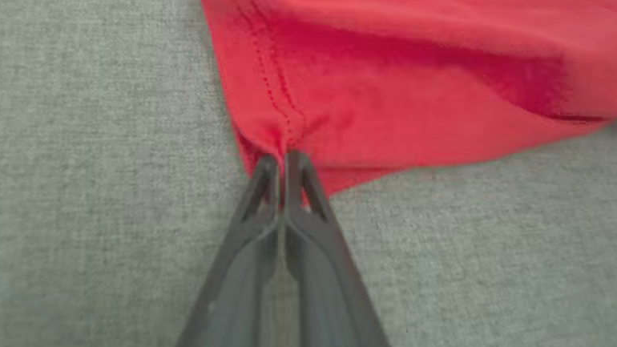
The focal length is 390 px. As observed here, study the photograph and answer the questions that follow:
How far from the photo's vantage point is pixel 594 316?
4.69 inches

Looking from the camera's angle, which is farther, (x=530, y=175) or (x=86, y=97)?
(x=530, y=175)

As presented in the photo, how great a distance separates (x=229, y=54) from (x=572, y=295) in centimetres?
12.0

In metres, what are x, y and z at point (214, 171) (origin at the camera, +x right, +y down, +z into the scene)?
(-0.025, -0.001, 0.101)

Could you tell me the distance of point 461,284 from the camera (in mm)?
110

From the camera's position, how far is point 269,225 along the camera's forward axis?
3.10 inches

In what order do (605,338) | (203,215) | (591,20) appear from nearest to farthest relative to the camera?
(203,215), (605,338), (591,20)

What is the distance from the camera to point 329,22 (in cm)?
12.0

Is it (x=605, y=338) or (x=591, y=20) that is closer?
(x=605, y=338)

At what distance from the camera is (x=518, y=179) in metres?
0.124

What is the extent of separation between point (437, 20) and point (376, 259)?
0.081 metres

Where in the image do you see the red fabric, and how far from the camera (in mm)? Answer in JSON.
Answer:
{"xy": [373, 46], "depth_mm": 126}

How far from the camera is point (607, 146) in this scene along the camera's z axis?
139mm

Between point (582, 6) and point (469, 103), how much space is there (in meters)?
0.089

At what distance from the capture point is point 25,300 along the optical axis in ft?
0.271

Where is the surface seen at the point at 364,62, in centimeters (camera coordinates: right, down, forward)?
(1.8, -3.6, 12.6)

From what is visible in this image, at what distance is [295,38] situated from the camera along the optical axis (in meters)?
0.121

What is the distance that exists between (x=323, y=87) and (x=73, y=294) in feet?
0.278
